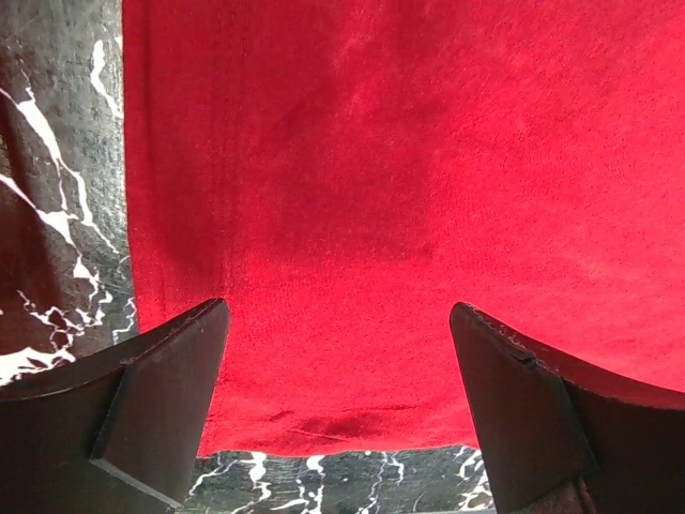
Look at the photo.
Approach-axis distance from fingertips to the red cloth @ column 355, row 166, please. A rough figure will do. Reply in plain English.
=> 0.03 m or so.
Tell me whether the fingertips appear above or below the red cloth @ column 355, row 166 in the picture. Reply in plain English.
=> In the picture, the fingertips are below the red cloth @ column 355, row 166.
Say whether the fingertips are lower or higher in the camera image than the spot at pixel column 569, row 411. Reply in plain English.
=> The fingertips are higher in the camera image.
